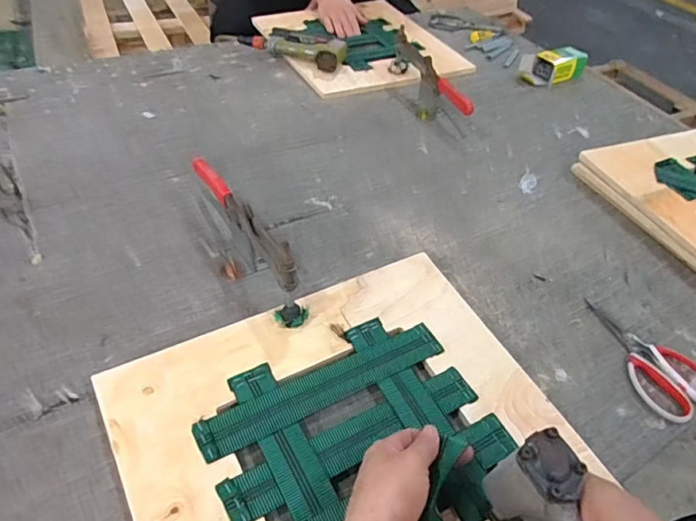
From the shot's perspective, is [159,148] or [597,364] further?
[159,148]

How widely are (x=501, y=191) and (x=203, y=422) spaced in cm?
60.7

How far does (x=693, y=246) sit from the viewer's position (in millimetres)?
721

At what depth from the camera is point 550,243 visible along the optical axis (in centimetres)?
77.0

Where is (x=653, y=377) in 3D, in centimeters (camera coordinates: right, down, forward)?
(37.6, 14.4, 60.0)

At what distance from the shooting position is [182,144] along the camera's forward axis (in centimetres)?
90.9

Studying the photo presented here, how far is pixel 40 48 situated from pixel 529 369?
242.8 centimetres

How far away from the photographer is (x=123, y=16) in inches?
95.86

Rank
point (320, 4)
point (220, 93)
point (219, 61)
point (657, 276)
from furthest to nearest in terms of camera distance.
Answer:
point (320, 4) → point (219, 61) → point (220, 93) → point (657, 276)

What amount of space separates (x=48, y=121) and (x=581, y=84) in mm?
1132

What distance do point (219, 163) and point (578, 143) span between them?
684 millimetres

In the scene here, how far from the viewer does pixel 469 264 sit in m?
0.733

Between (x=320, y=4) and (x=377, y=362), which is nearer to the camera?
(x=377, y=362)

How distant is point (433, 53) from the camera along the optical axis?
1236 mm

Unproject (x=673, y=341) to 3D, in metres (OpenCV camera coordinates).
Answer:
(0.435, 0.109, 0.649)

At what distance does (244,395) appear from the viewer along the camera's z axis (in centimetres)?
56.3

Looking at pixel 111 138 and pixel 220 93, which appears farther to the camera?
pixel 220 93

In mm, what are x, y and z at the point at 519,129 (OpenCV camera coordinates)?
(351, -267, 1010)

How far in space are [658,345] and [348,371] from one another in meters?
0.412

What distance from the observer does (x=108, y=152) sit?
2.888 ft

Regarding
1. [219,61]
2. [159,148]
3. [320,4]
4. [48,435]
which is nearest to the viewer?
[48,435]

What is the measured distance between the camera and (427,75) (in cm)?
100.7

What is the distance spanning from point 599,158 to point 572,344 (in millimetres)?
387
